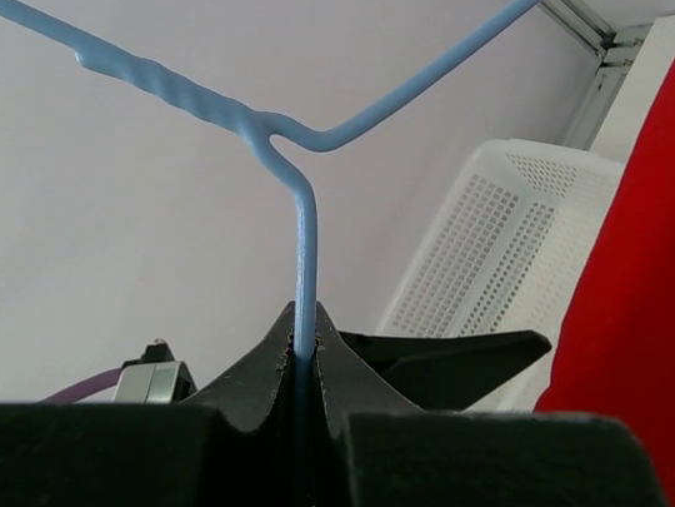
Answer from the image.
Prompt: Can you tell how much farther the camera is from the surface at 324,302 than from the surface at 619,351, in inches?
Response: Approximately 21.4 in

Prompt: Of the surface at 210,26 and the surface at 394,276, which has the smaller depth?
Response: The surface at 210,26

Prompt: What's the depth of the surface at 239,21 in this frame, in inches?
Response: Approximately 21.1 in

